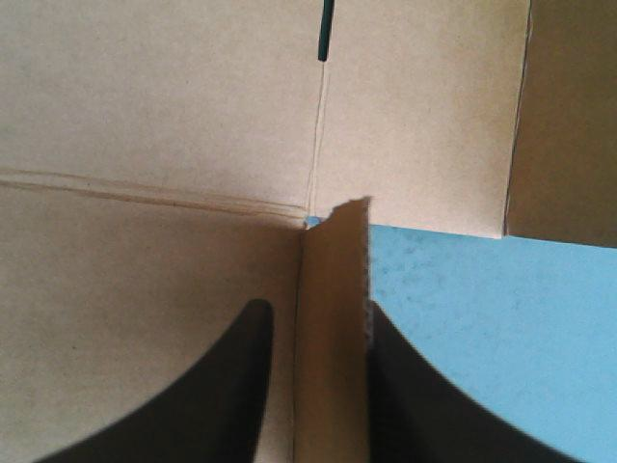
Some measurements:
The point at x=38, y=313 and the point at x=339, y=100: which of them is farther from the lens?
Answer:
the point at x=339, y=100
Is the point at x=260, y=86 nearer the camera than the point at x=452, y=173 is?
Answer:
yes
From where this photo was taken, how far away is the point at x=151, y=30? Give it in inches. No need to be exact.
Answer:
approx. 6 inches
What distance is the point at x=347, y=75 from the camera at? Give it in inches. No need to be exact.
Answer:
approx. 8 inches
the depth at the point at x=228, y=310? Give it in inches. No need to be exact.
Answer:
approx. 7 inches
Calculate the distance from the point at x=38, y=313 to the point at x=347, y=75. Give it in inches. No need to be exact.
Answer:
approx. 5 inches
How far apart are the point at x=452, y=173 and the point at x=228, y=310 in real space, point to point? Give it in inches. No need to be exact.
Answer:
approx. 5 inches
